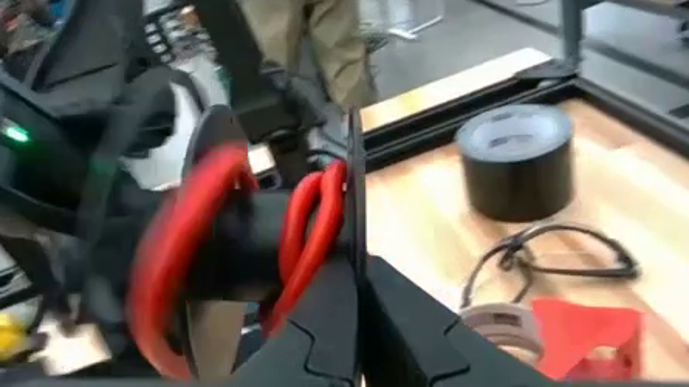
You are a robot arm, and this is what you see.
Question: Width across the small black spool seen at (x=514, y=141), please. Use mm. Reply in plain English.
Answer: Approximately 95 millimeters.

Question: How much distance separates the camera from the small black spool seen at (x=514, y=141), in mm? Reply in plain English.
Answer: Looks like 473 millimeters.

